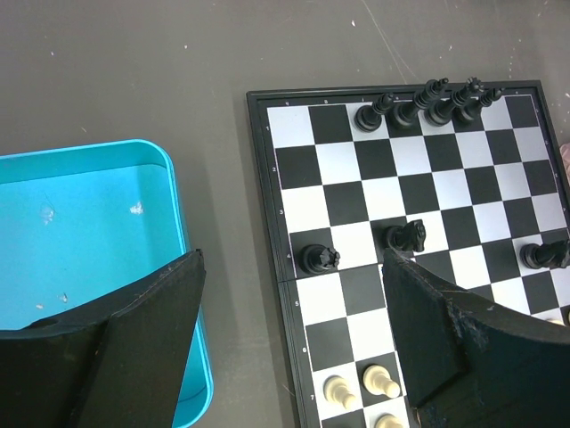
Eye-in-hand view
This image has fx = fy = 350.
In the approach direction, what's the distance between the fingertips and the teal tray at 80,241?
2.7 inches
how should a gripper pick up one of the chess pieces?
close gently around the upper part of the piece and lift it straight up so it doesn't knock over its neighbours.
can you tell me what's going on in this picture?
a gripper with two dark fingers is above a grey surface holding a black and white chessboard with dark and cream pieces, next to a bright blue tray.
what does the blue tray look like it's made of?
it looks like it's made of smooth plastic.
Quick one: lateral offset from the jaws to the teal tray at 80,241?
Left 6.2 inches
